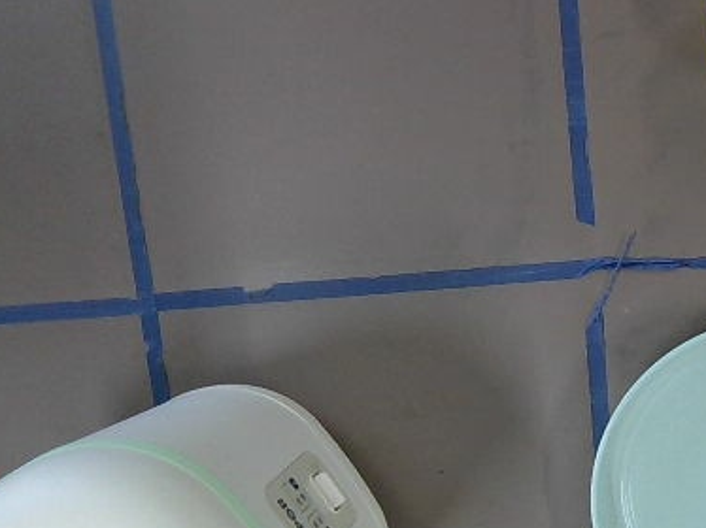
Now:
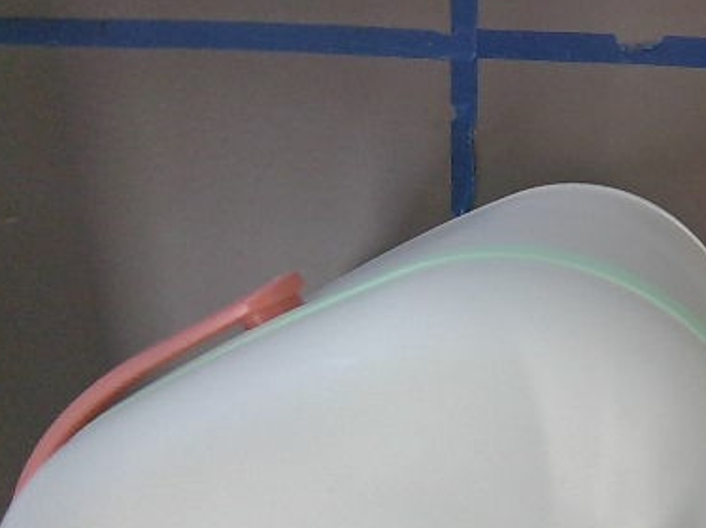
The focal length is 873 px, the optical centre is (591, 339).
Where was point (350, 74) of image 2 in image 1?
[75, 331]
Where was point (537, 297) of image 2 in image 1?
[94, 465]
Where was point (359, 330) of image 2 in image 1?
[3, 495]
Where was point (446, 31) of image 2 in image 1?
[134, 297]
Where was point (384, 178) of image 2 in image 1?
[106, 394]
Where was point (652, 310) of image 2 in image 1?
[162, 463]
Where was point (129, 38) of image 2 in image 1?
out of view
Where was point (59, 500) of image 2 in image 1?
out of view
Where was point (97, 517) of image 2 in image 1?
out of view
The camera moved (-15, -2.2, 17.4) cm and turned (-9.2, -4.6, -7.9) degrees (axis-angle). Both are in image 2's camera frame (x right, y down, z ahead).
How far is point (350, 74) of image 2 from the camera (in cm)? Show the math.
Match in image 1: (75, 331)
Lens distortion: small
Corrected for the turn = (75, 331) rotated by (9.2, 4.6, 7.9) degrees = (171, 128)
Parallax in x = 171 − 350 = -179 px
Pixels from centre = 171 − 591 = -420 px
Depth = (focal length × move right − pixels from centre × move ahead) / parallax = (873 × (-15) − (-420) × 17.4) / (-179) = (-13095 − (-7308)) / (-179) = -5787 / (-179) = 32.3 cm
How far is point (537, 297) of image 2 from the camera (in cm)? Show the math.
Match in image 1: (94, 465)
Lens distortion: small
Corrected for the turn = (94, 465) rotated by (9.2, 4.6, 7.9) degrees = (182, 261)
Parallax in x = 182 − 537 = -355 px
Pixels from centre = 182 − 591 = -409 px
Depth = (focal length × move right − pixels from centre × move ahead) / parallax = (873 × (-15) − (-409) × 17.4) / (-355) = (-13095 − (-7116.6)) / (-355) = -5978.4 / (-355) = 16.8 cm
